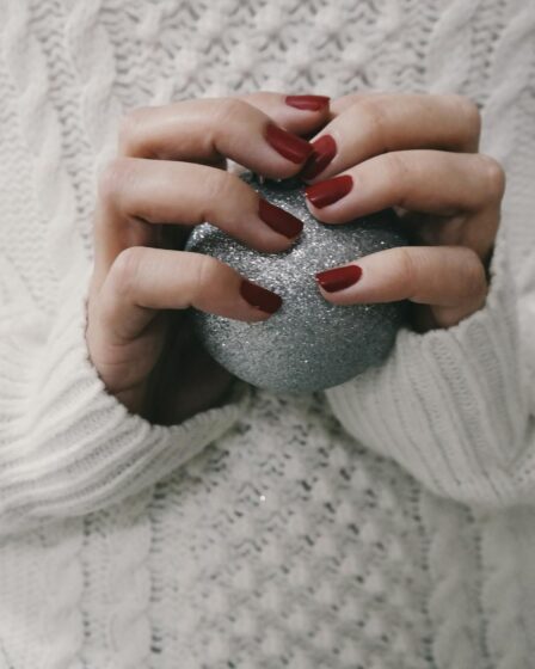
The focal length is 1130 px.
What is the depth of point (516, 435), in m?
0.418
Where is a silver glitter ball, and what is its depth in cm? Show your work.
Position in the image: (303, 311)
Endpoints: (291, 392), (303, 186)
Size in the image = sqrt((303 - 291)^2 + (392 - 186)^2) = 206 px
Actual size ≈ 6.4 cm
Distance = focal length * actual size / size in the image = 1130 * 6.4 / 206 = 35.1 cm
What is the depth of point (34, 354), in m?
0.449
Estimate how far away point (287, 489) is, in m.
0.434
